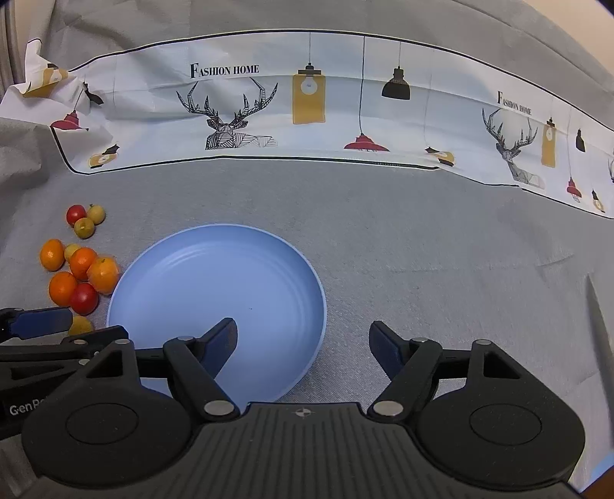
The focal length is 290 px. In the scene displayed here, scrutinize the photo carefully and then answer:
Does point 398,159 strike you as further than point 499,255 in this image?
Yes

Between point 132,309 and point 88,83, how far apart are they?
48.4 centimetres

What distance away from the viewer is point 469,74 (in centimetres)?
42.5

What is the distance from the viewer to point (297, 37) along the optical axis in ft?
1.327

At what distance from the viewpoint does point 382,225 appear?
34.8 cm

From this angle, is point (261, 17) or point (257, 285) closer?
point (257, 285)

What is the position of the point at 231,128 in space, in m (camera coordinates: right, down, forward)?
(-0.136, -0.238, 0.481)

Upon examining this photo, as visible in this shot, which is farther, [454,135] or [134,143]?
[454,135]

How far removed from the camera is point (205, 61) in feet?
1.348

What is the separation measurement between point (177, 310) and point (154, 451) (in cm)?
22.8

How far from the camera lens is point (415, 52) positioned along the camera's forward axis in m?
0.412

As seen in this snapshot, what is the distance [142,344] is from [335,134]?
0.450 meters

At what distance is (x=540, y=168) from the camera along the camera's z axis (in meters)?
0.516

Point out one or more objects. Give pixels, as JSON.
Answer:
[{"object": "knife blade", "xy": [601, 338]}]

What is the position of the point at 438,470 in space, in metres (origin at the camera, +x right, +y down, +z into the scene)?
(0.024, 0.039, 0.037)

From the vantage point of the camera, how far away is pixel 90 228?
294 millimetres

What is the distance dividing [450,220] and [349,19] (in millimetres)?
398

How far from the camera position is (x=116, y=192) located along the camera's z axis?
0.361 meters
